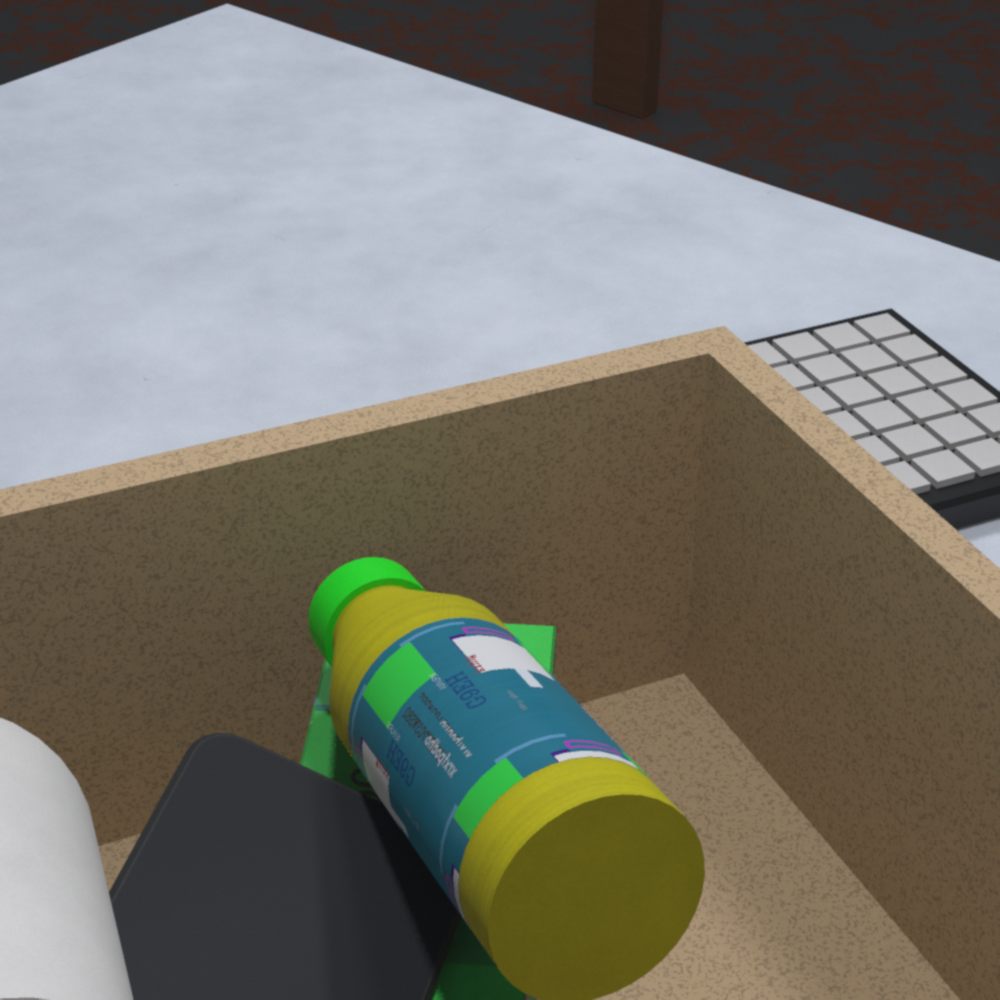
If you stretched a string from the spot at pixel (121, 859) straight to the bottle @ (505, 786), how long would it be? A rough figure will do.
8 inches.

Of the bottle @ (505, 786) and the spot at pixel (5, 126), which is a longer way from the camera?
The spot at pixel (5, 126).

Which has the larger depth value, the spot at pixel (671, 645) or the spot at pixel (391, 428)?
The spot at pixel (671, 645).

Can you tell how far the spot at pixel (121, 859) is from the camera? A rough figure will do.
22 inches.

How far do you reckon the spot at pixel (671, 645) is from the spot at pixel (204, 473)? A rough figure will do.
7 inches.

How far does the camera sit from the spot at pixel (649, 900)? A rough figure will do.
15 inches.

